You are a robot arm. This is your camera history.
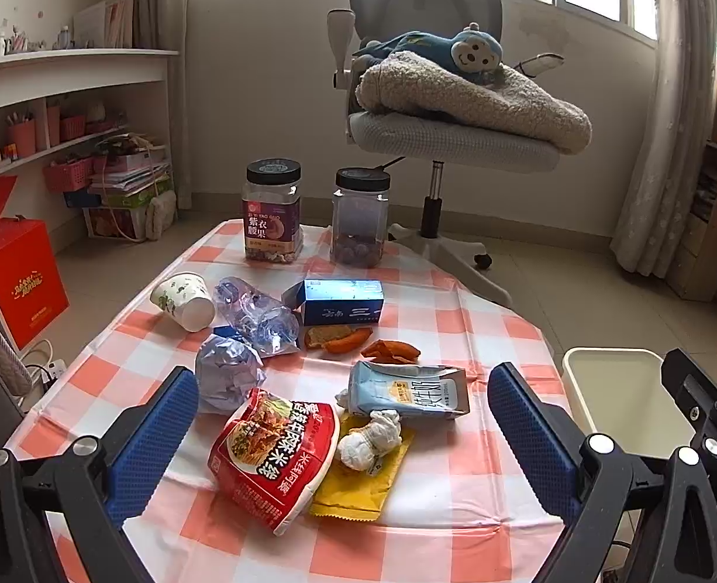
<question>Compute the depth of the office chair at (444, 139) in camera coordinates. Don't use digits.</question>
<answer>sixty-three centimetres</answer>
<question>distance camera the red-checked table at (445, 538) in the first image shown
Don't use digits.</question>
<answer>twenty-five centimetres</answer>
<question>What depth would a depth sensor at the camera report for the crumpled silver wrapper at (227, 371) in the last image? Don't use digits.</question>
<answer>thirty-two centimetres</answer>
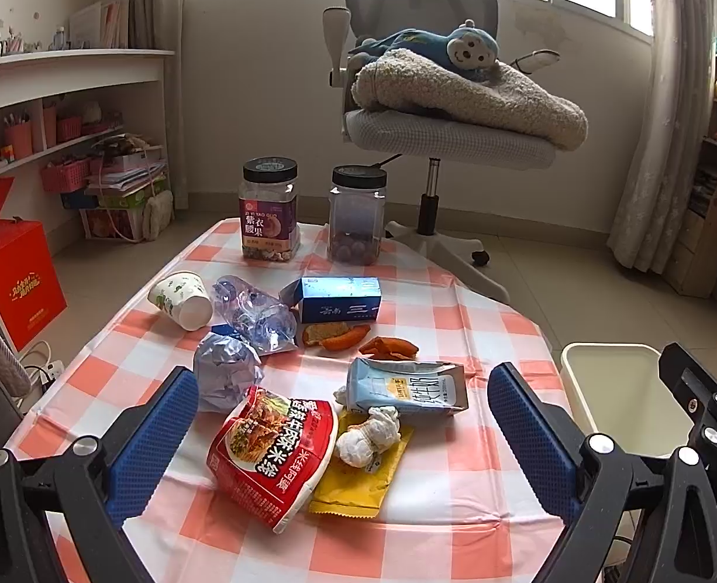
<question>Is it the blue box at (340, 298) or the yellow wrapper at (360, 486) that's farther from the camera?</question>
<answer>the blue box</answer>
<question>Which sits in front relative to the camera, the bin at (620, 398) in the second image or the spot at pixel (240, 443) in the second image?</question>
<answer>the spot at pixel (240, 443) in the second image</answer>
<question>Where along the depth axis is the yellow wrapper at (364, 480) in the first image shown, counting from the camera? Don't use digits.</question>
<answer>twenty-nine centimetres</answer>
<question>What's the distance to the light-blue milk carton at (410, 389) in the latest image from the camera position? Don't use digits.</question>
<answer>thirty-five centimetres</answer>
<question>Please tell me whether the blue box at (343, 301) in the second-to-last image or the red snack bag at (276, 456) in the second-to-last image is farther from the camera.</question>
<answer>the blue box</answer>
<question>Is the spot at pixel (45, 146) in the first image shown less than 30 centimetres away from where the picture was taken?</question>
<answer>no</answer>
